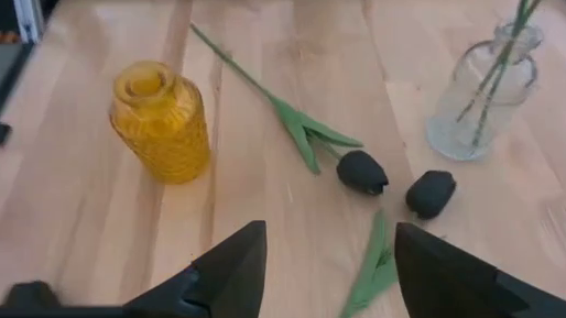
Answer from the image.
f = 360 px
extra camera distance the spot at [76, 152] compared to the spot at [273, 250]: 6.4 centimeters.
extra camera distance the spot at [530, 135] compared to the spot at [456, 108]: 4.8 centimeters.
the spot at [156, 217] range from camera: 31.3 centimeters.
the spot at [315, 211] range from camera: 31.2 centimeters.
distance camera to the spot at [349, 242]: 29.4 centimeters.
Euclidean the spot at [273, 250]–the spot at [315, 211]: 5.0 centimeters.
